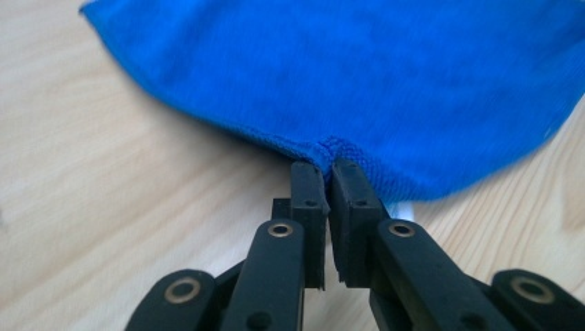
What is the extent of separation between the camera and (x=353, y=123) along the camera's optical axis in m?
0.159

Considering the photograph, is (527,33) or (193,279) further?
(527,33)

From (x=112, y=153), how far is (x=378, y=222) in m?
0.135

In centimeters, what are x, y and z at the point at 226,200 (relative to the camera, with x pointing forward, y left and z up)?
(13.6, 2.9, -1.6)

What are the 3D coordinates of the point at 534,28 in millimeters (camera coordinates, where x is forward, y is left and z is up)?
(208, -171, 96)

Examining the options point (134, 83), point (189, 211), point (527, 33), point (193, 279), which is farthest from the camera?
point (527, 33)

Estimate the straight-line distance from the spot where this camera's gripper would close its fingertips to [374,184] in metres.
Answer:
0.024

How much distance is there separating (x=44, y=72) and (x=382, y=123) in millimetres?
202

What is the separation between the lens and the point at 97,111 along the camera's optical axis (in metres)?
0.164

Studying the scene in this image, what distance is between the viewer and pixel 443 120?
161mm

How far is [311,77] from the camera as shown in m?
0.176

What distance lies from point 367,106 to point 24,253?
6.75 inches

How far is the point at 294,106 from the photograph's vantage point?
0.537ft

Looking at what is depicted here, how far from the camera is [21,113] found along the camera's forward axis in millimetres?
161

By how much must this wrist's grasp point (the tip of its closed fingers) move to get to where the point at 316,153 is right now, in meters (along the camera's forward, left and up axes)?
(0.007, 0.001, 0.011)

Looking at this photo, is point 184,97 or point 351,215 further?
point 184,97

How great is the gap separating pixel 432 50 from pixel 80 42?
0.231 meters

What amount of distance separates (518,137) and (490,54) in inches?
2.79

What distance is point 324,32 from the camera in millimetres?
201

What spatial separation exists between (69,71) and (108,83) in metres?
0.029

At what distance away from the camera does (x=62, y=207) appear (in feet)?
0.434

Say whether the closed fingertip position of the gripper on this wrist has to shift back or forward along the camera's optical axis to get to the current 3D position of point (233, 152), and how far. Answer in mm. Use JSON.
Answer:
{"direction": "forward", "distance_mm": 38}

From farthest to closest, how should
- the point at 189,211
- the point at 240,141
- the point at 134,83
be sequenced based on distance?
1. the point at 134,83
2. the point at 240,141
3. the point at 189,211

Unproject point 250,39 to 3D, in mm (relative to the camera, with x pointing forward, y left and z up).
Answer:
(195, 27, 82)

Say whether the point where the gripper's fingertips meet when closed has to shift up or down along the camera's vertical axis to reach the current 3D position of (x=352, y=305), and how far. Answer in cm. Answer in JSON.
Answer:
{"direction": "down", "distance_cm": 4.7}

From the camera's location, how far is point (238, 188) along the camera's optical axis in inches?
5.48
